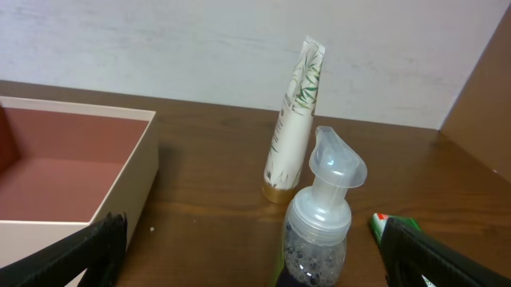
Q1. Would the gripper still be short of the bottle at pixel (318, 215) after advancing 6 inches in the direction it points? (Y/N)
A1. N

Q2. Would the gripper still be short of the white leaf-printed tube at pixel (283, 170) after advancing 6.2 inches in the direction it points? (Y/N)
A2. Y

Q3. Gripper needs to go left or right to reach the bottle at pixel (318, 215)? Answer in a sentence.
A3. The side of the gripper that the bottle at pixel (318, 215) is on is the right.

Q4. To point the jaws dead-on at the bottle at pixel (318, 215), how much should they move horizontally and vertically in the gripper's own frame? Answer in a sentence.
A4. The sideways and vertical offset from the gripper's axis to the bottle at pixel (318, 215) is 4.1 centimeters right and 4.1 centimeters down.

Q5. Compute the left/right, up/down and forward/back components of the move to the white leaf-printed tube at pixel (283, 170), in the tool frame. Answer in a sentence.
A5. The TCP reaches the white leaf-printed tube at pixel (283, 170) after a tool-frame translation of 3.6 centimeters right, 9.6 centimeters down and 21.1 centimeters forward.

